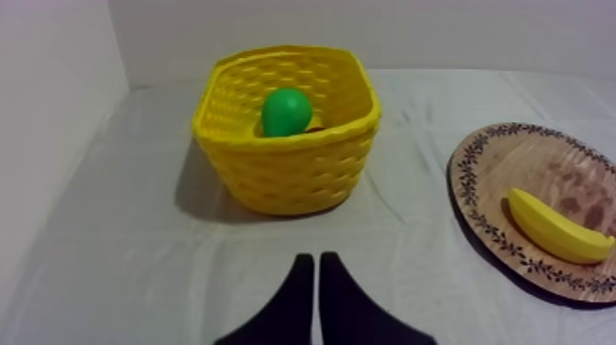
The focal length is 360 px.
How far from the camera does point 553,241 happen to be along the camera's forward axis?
29.3 cm

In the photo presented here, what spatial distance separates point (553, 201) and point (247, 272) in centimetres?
35.3

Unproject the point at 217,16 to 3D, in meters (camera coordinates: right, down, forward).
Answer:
(-0.169, -0.301, 0.606)

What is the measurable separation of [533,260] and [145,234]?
41.4cm

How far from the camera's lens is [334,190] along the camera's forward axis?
0.358m

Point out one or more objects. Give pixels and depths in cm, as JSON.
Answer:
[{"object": "basket", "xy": [287, 156], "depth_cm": 31.3}, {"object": "banana", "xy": [558, 226], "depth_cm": 29.4}]

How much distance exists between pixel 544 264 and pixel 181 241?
0.375 metres

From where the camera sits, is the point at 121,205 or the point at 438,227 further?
the point at 121,205

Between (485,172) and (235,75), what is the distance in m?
0.351

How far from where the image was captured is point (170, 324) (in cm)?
28.3

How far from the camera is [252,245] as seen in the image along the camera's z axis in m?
0.351

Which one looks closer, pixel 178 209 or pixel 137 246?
pixel 137 246

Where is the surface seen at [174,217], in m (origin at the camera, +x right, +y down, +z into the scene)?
(-0.152, 0.048, 0.386)

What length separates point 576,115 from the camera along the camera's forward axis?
0.499 m

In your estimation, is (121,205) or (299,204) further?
(121,205)

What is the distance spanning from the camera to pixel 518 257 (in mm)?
297

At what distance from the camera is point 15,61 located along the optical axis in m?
0.322

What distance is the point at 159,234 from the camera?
1.209 ft
